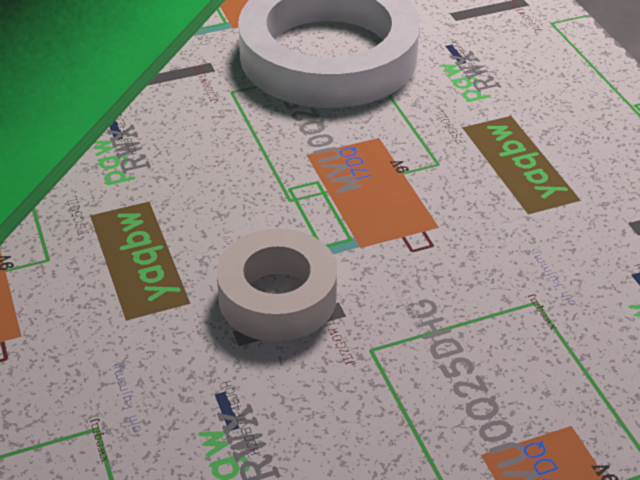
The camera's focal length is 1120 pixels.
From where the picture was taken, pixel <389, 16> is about 0.686 m away.
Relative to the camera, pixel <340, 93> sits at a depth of 0.648 m.
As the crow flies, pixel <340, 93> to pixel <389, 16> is 0.071 m.
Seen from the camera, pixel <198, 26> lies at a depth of 0.713 m.
